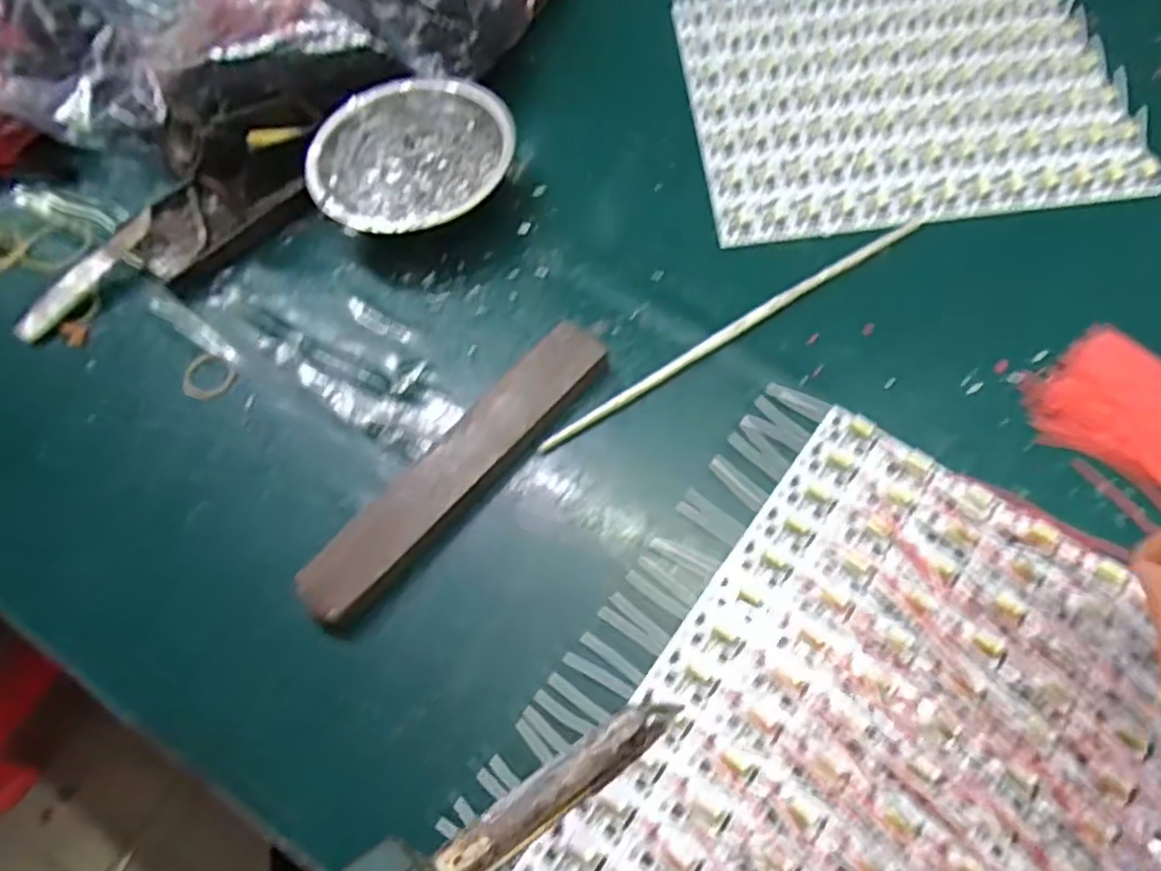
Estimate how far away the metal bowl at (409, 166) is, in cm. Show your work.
Edges: (305, 155), (513, 155)
Actual span ≈ 13.4 cm
Apparent span = 513 − 305 = 208 px
Focal length ≈ 730 px
Distance from the camera = focal length × actual span / apparent span = 730 × 13.4 / 208 = 47.0 cm
